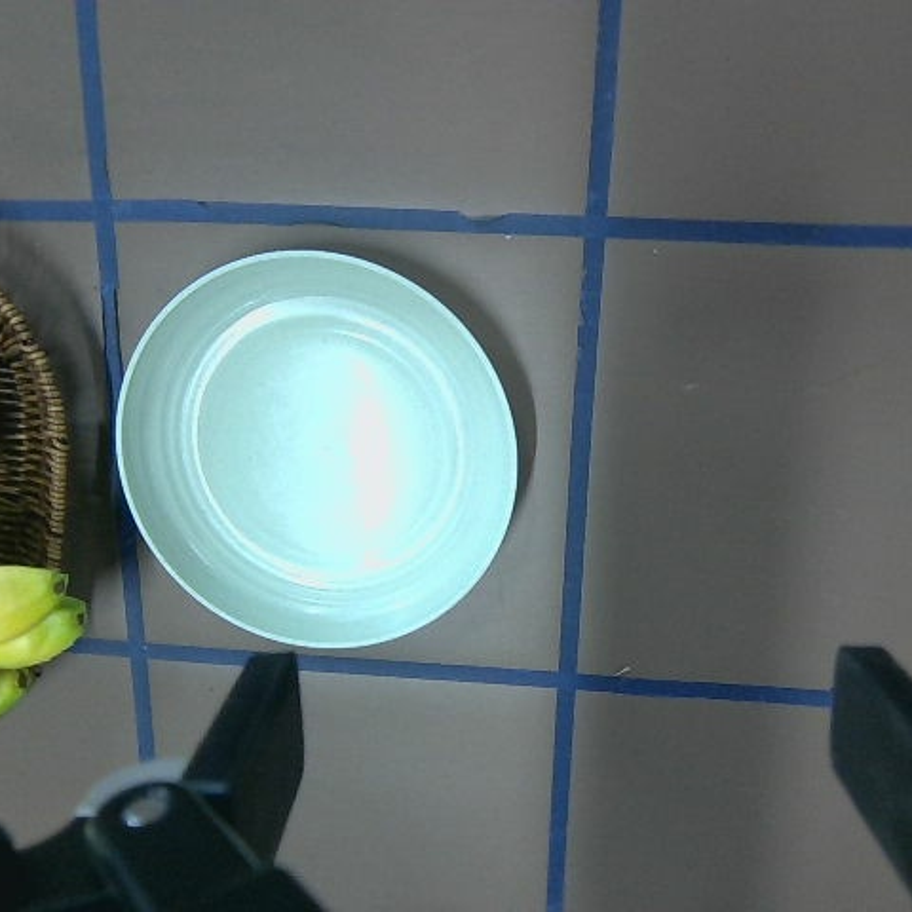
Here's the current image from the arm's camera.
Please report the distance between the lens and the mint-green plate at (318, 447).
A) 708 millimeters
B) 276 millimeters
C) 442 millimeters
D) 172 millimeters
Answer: C) 442 millimeters
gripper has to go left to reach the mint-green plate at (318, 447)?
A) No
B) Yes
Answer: B) Yes
